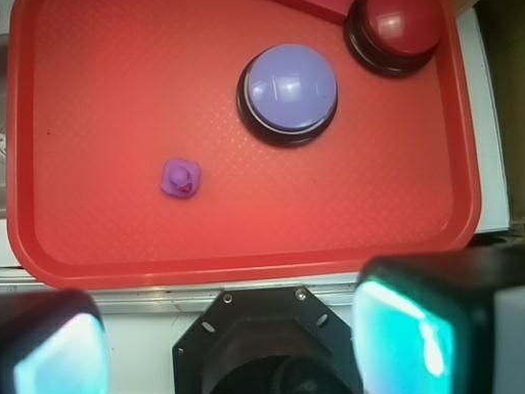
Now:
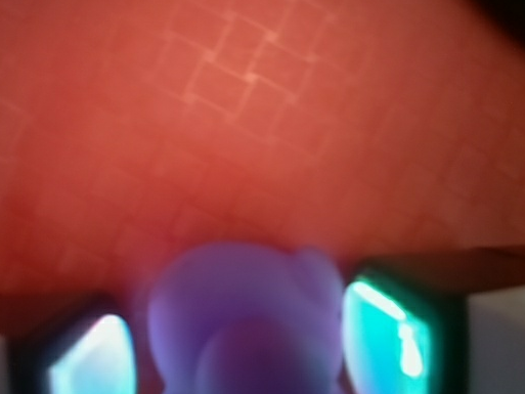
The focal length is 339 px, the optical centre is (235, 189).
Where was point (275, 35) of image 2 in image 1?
[200, 122]
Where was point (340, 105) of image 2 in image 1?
[210, 139]
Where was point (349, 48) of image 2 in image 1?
[215, 128]
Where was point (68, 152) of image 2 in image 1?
[152, 135]
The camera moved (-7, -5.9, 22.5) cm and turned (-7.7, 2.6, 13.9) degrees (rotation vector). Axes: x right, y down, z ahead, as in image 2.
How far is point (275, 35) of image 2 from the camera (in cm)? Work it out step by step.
Same point in image 1: (200, 122)
Lens distortion: small
Without the rotation = (200, 122) rotated by (7.7, -2.6, -13.9) degrees = (162, 86)
Parallax in x = 162 - 275 = -113 px
Pixels from centre = 162 - 235 = -73 px
Depth = (focal length * move right - pixels from centre * move ahead) / parallax = (339 * (-7) - (-73) * 22.5) / (-113) = (-2373 - (-1642.5)) / (-113) = -730.5 / (-113) = 6.5 cm
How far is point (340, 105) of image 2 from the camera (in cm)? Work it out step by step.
Same point in image 1: (210, 139)
Lens distortion: small
Without the rotation = (210, 139) rotated by (7.7, -2.6, -13.9) degrees = (176, 101)
Parallax in x = 176 - 340 = -164 px
Pixels from centre = 176 - 235 = -59 px
Depth = (focal length * move right - pixels from centre * move ahead) / parallax = (339 * (-7) - (-59) * 22.5) / (-164) = (-2373 - (-1327.5)) / (-164) = -1045.5 / (-164) = 6.4 cm
